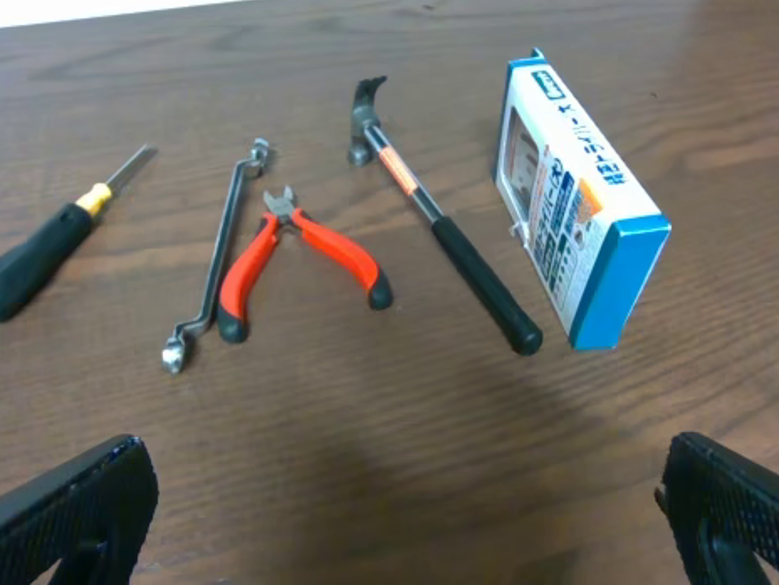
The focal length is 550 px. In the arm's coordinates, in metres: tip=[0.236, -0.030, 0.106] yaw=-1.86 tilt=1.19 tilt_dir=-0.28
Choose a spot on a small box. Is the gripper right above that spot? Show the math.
Small box: pixel (591, 229)
Where the gripper would land: below the picture
Offset right in the picture ≈ 0.076 m
Offset up in the picture ≈ 0.125 m
Picture right, in the arm's axes = (cos(yaw), sin(yaw)) = (cos(-1.86), sin(-1.86)) = (-0.285, -0.958)
Picture up, in the arm's axes = (-sin(yaw), cos(yaw)) = (0.958, -0.285)
Move = offset right × picture right + offset up × picture up = 0.076 × (-0.285, -0.958) + 0.125 × (0.958, -0.285) = (0.098, -0.108) m
Target = tip + move = (0.236, -0.030) + (0.098, -0.108) = (0.334, -0.138) m
Length of the move = √(0.098² + (-0.108)²) = 0.146 m
Lined up (within 0.02 m)? 0.146 ≥ 0.02, so no
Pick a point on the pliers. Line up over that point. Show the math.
Pliers: pixel (286, 214)
Where the gripper would land: below the picture
Offset right in the picture ≈ -0.065 m
Offset up in the picture ≈ 0.193 m
Picture right, in the arm's axes = (cos(yaw), sin(yaw)) = (cos(-1.86), sin(-1.86)) = (-0.285, -0.958)
Picture up, in the arm's axes = (-sin(yaw), cos(yaw)) = (0.958, -0.285)
Move = offset right × picture right + offset up × picture up = -0.065 × (-0.285, -0.958) + 0.193 × (0.958, -0.285) = (0.203, 0.007) m
Target = tip + move = (0.236, -0.030) + (0.203, 0.007) = (0.439, -0.023) m
Length of the move = √(0.203² + 0.007²) = 0.203 m
Lined up to begin with (within 0.02 m)? 0.203 ≥ 0.02, so no
